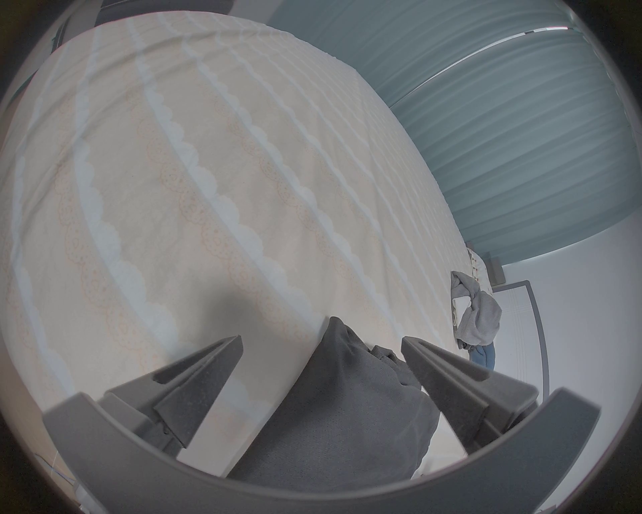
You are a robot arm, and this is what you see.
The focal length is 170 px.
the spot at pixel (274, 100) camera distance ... 178 millimetres
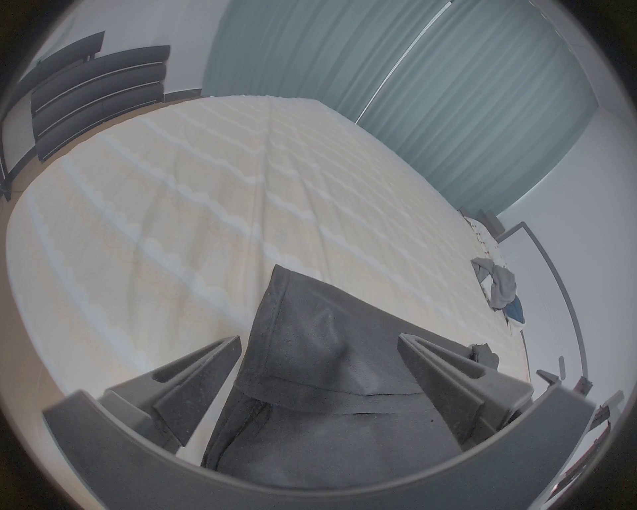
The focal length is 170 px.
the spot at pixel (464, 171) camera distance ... 1133 millimetres
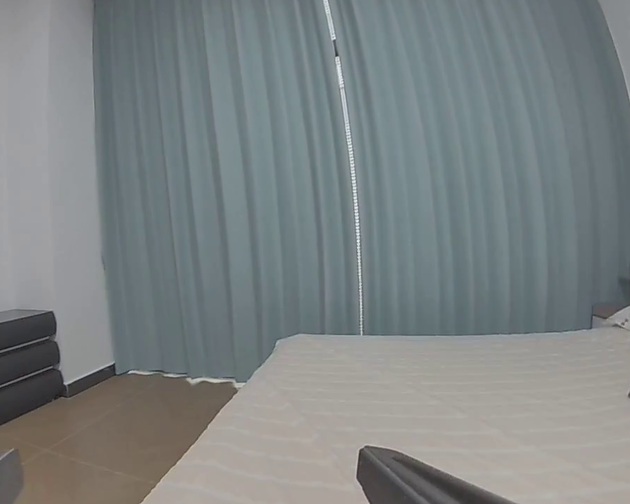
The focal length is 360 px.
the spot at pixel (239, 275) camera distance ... 2045 millimetres
